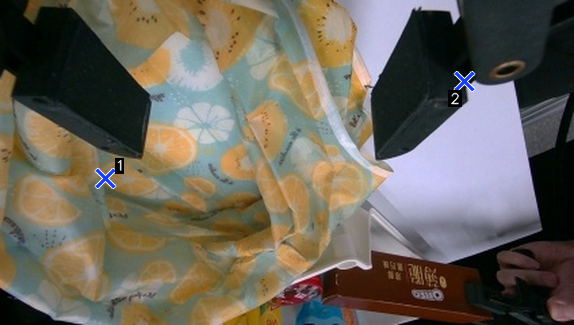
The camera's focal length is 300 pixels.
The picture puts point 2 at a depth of 6.6cm.
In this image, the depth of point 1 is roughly 24.2cm.
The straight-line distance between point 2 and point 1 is 26.2cm.
